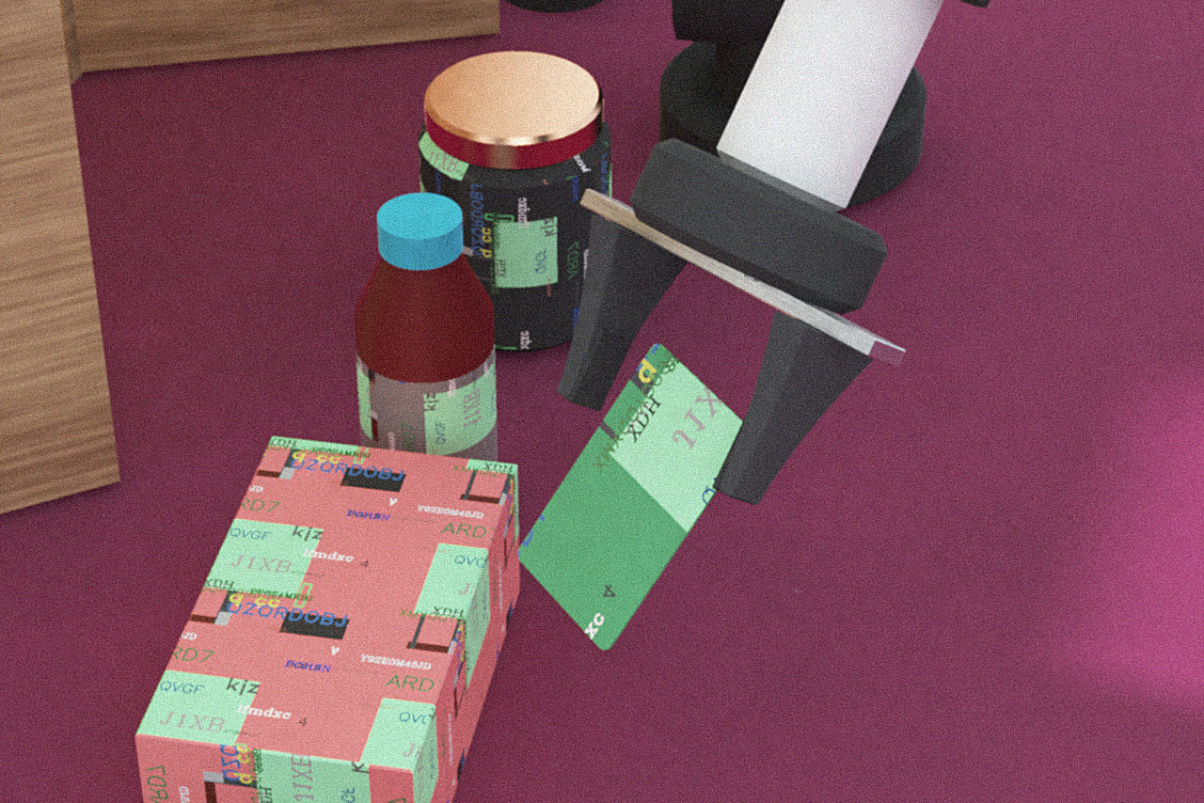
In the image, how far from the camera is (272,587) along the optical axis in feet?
3.17

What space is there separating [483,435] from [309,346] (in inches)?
6.06

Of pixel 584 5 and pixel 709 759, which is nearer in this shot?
pixel 709 759

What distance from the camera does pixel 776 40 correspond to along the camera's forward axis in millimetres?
881

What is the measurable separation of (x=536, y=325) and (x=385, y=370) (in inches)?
5.85

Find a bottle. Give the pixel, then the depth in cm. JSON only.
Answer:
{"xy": [425, 338], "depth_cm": 101.5}

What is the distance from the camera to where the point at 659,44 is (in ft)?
4.53

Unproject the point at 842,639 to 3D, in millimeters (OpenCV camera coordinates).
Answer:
(87, 86, 1035)

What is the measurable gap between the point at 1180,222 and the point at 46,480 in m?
0.51

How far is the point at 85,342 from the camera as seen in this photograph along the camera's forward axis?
1061mm

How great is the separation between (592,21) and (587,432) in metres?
0.33

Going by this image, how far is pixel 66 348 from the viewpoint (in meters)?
1.06

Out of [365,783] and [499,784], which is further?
[499,784]

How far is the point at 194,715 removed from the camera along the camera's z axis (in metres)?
0.92

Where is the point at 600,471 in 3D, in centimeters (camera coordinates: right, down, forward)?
(0.0, 2.3, 91.8)

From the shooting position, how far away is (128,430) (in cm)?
113.5

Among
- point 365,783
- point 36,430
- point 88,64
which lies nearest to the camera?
point 365,783

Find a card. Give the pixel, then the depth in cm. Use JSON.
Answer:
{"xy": [631, 496], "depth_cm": 90.8}

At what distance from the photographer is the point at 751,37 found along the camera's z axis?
1.24 metres
